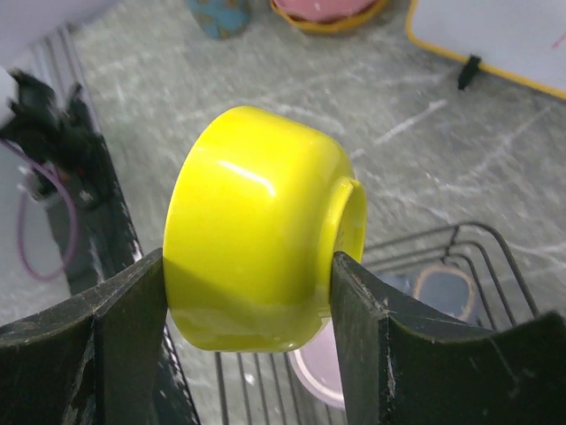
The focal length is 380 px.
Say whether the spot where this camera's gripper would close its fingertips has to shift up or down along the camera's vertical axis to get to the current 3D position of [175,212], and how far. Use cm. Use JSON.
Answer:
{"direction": "up", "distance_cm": 1.8}

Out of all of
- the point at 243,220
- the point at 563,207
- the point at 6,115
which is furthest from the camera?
the point at 6,115

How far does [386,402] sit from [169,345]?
17.05 inches

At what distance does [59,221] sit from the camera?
560mm

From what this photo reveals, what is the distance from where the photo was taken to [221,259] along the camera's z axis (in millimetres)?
129

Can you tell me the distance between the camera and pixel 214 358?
17.48 inches

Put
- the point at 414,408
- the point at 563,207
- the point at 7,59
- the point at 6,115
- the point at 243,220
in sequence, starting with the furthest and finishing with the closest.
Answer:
the point at 7,59 → the point at 6,115 → the point at 563,207 → the point at 243,220 → the point at 414,408

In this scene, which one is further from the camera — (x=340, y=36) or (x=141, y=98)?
(x=141, y=98)

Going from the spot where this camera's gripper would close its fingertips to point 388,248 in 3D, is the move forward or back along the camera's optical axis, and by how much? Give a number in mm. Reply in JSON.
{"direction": "forward", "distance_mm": 284}

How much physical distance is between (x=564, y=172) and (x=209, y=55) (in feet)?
1.60

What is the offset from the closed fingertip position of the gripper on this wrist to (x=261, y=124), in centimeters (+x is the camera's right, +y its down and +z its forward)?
(0.3, -5.3, 0.2)

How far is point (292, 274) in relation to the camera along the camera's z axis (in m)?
0.13

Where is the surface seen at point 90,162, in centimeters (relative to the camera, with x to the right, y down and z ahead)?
(-29.4, -7.6, 57.0)

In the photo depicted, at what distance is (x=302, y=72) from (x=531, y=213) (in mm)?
329

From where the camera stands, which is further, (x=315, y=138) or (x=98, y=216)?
(x=98, y=216)

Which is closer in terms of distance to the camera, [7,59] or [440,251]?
[440,251]

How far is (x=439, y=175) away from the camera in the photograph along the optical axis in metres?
0.44

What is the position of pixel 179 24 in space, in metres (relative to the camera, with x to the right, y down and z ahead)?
(-0.173, -0.312, 0.625)

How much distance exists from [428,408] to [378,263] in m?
0.38

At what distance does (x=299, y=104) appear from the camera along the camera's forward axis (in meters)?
0.52

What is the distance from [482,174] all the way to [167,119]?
43.0 centimetres

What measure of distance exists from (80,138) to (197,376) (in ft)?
1.24

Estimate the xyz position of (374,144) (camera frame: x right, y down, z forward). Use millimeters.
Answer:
(111, -83, 473)

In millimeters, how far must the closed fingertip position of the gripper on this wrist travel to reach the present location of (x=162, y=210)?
407

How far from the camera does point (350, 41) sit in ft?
1.73

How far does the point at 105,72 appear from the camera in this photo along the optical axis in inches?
25.10

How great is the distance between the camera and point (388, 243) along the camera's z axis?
433 millimetres
